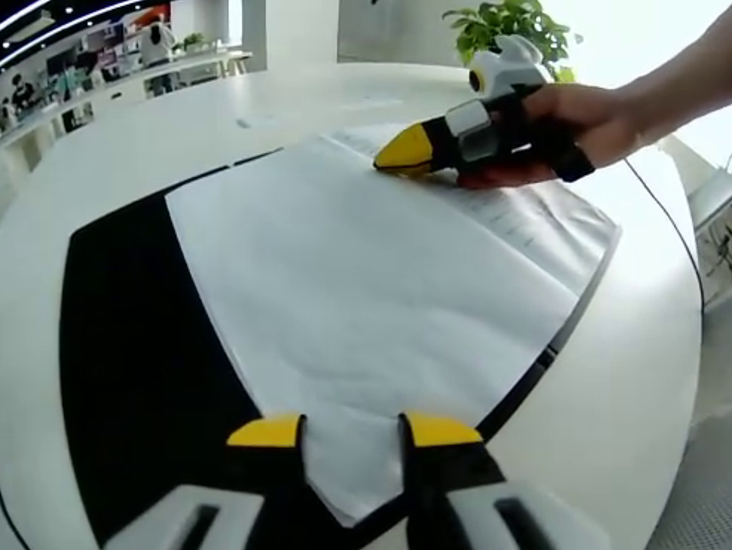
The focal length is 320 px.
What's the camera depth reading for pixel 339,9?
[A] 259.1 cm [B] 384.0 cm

A

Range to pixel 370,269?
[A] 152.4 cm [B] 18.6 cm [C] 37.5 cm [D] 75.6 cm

B

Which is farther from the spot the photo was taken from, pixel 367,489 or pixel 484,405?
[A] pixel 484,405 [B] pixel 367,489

A

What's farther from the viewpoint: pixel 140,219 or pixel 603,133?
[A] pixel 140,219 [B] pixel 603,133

A

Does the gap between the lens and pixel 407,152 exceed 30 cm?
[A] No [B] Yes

A

